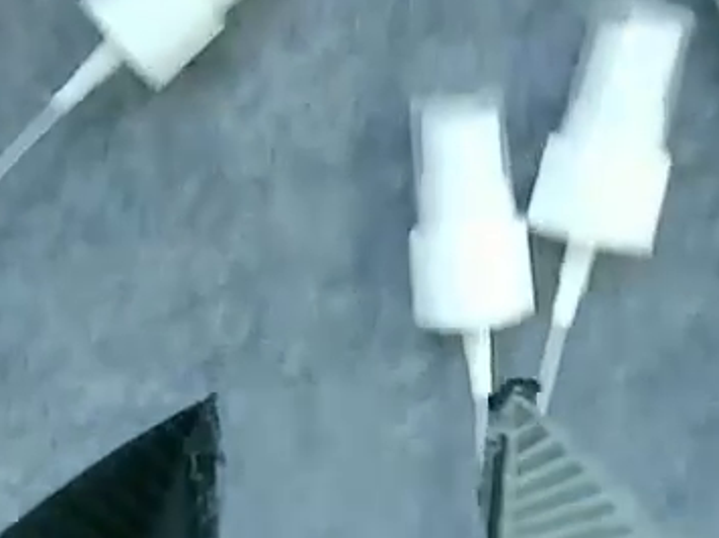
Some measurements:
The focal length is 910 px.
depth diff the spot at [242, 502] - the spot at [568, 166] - 3.8cm.
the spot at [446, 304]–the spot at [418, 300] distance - 0.9cm.
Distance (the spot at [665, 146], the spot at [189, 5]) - 9.7cm.
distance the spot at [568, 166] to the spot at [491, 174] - 1.5cm.
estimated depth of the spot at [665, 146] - 19.0cm.
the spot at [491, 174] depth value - 18.1cm.
